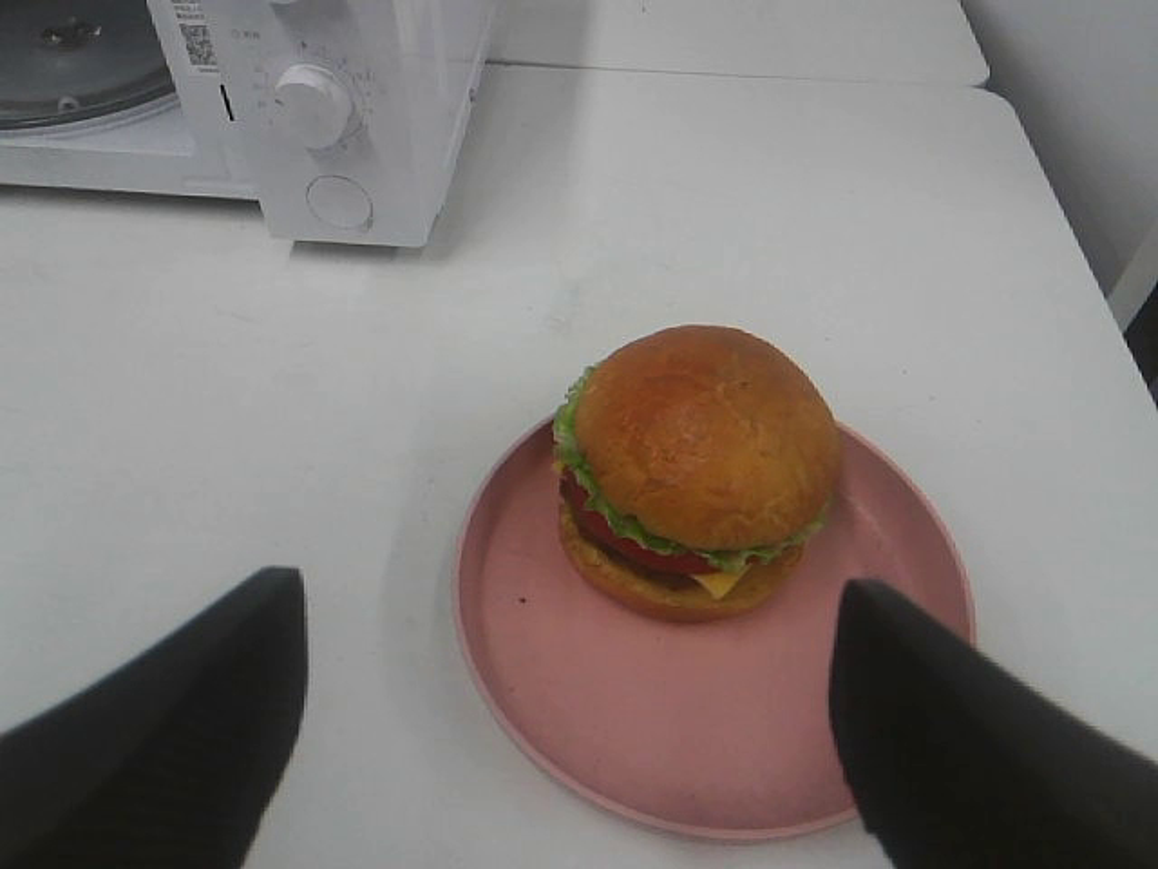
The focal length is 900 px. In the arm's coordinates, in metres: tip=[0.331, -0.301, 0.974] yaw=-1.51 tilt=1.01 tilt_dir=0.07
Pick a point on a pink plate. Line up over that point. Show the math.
Pink plate: pixel (597, 697)
Where the gripper would land: below the image
Error right in the image ≈ 0.007 m
Error up in the image ≈ 0.072 m
Image right, in the arm's axes = (cos(yaw), sin(yaw)) = (cos(-1.51), sin(-1.51)) = (0.061, -0.998)
Image up, in the arm's axes = (-sin(yaw), cos(yaw)) = (0.998, 0.061)
Move = error right × image right + error up × image up = 0.007 × (0.061, -0.998) + 0.072 × (0.998, 0.061) = (0.072, -0.003) m
Goal = tip + move = (0.331, -0.301) + (0.072, -0.003) = (0.403, -0.304) m
Distance to move = √(0.072² + (-0.003)²) = 0.072 m
Lined up to begin with (within 0.02 m)? 0.072 ≥ 0.02, so no
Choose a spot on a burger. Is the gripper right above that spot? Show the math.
Burger: pixel (695, 466)
Where the gripper would land: below the image
Error right in the image ≈ 0.044 m
Error up in the image ≈ 0.132 m
Image right, in the arm's axes = (cos(yaw), sin(yaw)) = (cos(-1.51), sin(-1.51)) = (0.061, -0.998)
Image up, in the arm's axes = (-sin(yaw), cos(yaw)) = (0.998, 0.061)
Move = error right × image right + error up × image up = 0.044 × (0.061, -0.998) + 0.132 × (0.998, 0.061) = (0.134, -0.036) m
Goal = tip + move = (0.331, -0.301) + (0.134, -0.036) = (0.465, -0.337) m
Distance to move = √(0.134² + (-0.036)²) = 0.139 m
Lined up (within 0.02 m)? 0.139 ≥ 0.02, so no
